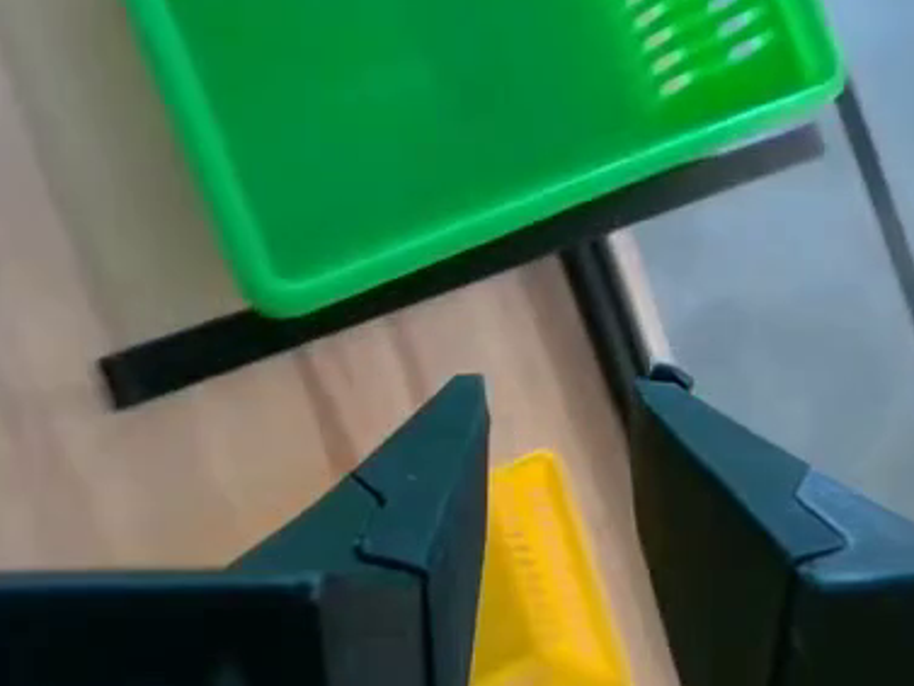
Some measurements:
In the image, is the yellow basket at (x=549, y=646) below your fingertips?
yes
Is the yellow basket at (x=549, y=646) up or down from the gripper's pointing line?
down
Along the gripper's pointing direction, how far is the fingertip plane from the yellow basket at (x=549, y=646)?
~177 millimeters
